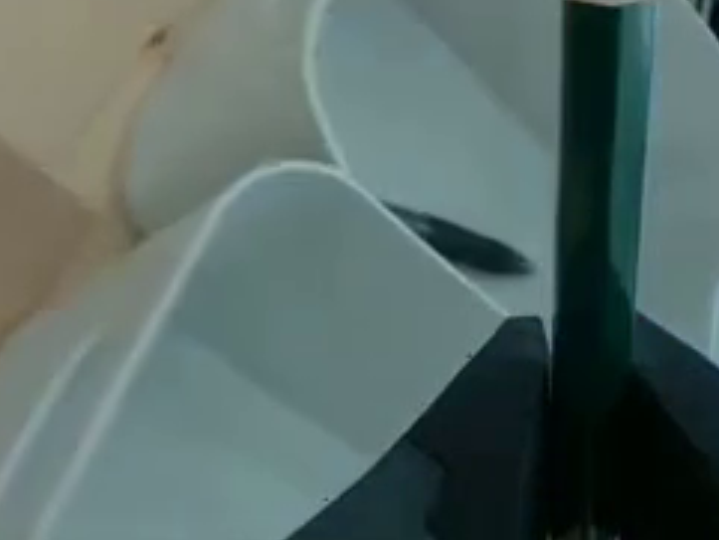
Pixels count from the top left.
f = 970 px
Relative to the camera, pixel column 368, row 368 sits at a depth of 236 mm.
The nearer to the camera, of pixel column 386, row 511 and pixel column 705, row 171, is pixel column 386, row 511.
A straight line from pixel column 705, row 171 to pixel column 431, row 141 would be 100 mm long.
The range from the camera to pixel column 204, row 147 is 208 mm.
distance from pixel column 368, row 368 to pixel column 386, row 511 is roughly 172 mm
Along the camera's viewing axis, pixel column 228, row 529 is 242 mm out.
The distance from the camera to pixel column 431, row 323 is 209 mm.
